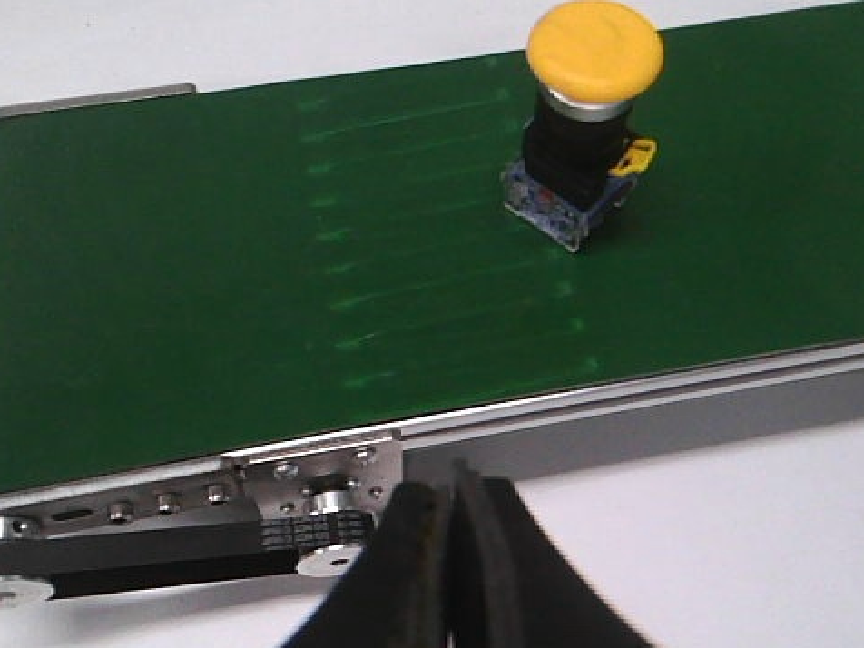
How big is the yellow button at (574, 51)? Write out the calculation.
Physical size ≈ 3.7 cm
Endpoints: (527, 51), (661, 51)
Apparent size = 661 − 527 = 134 px
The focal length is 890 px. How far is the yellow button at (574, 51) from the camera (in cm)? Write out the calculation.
Distance = focal length × physical size ÷ apparent size = 890 × 3.7 ÷ 134 = 24.6 cm
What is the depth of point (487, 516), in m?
0.105
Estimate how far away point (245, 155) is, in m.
0.325
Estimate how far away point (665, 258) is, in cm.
30.5
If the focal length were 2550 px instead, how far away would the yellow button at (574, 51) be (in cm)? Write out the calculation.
Distance = focal length × physical size ÷ apparent size = 2550 × 3.7 ÷ 134 = 70.4 cm
